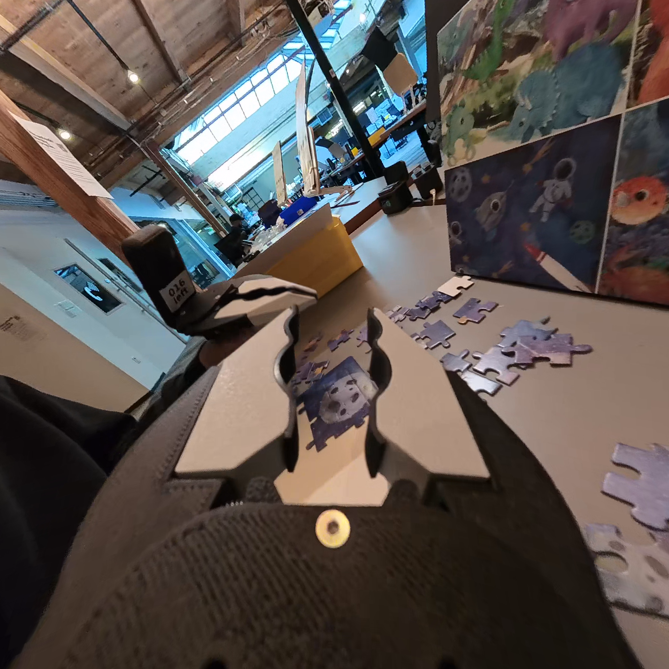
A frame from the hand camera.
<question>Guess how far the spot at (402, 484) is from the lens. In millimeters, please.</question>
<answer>60 mm</answer>
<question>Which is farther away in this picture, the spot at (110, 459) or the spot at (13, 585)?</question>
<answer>The spot at (110, 459)</answer>
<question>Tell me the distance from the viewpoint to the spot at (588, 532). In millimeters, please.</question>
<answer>124 mm</answer>
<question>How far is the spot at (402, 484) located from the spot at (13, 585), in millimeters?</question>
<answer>330 mm</answer>
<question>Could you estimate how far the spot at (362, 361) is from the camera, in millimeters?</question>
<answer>318 mm</answer>
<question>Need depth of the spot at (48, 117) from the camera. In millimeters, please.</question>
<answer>3644 mm</answer>
